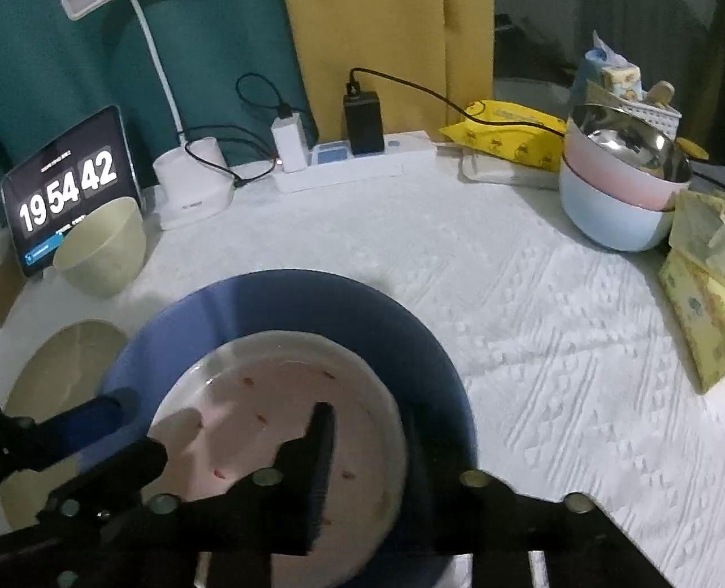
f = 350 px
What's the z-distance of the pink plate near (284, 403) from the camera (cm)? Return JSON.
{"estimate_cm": 16.5}

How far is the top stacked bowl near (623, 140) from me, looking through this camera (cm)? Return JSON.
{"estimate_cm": 22.7}

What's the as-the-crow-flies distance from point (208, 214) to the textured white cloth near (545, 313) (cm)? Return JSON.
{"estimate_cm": 36.5}

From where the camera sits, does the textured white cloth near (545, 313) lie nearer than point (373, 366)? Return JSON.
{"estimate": false}

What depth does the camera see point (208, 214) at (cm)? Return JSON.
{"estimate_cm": 38.0}

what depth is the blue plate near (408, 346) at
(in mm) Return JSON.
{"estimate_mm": 135}

